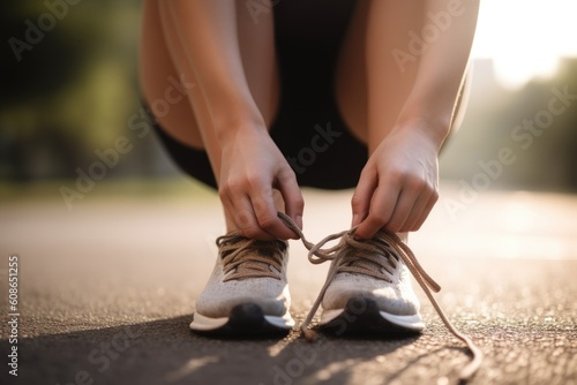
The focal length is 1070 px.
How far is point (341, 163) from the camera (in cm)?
136.4
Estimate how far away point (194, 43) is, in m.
1.113
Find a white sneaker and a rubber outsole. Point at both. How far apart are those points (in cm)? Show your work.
White sneaker: pixel (369, 289), depth ≈ 102.8 cm
Rubber outsole: pixel (242, 323), depth ≈ 100.5 cm
Offset across the image ≈ 12.5 cm
Depth offset = 102.8 - 100.5 = 2.3 cm
Distance = sqrt(offset across the image^2 + depth offset^2) = sqrt(12.5^2 + 2.3^2) = 12.7 cm
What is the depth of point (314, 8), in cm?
128.6
